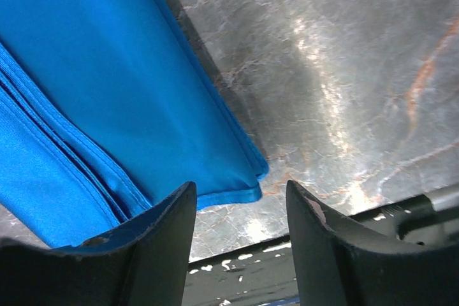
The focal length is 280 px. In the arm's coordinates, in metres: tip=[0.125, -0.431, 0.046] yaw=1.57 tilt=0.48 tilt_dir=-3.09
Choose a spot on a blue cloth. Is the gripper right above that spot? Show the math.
Blue cloth: at (102, 123)
Going straight down, the gripper lands at: (241, 166)
Error right in the image ≈ -0.085 m
Error up in the image ≈ 0.027 m
Image right, in the arm's axes = (cos(yaw), sin(yaw)) = (cos(1.57), sin(1.57)) = (0.001, 1.000)
Image up, in the arm's axes = (-sin(yaw), cos(yaw)) = (-1.000, 0.001)
Move = error right * image right + error up * image up = -0.085 * (0.001, 1.000) + 0.027 * (-1.000, 0.001) = (-0.027, -0.085) m
Target = tip + move = (0.125, -0.431) + (-0.027, -0.085) = (0.098, -0.516) m
Length of the move = sqrt((-0.027)^2 + (-0.085)^2) = 0.089 m
Lined up (within 0.02 m)? 0.089 >= 0.02, so no
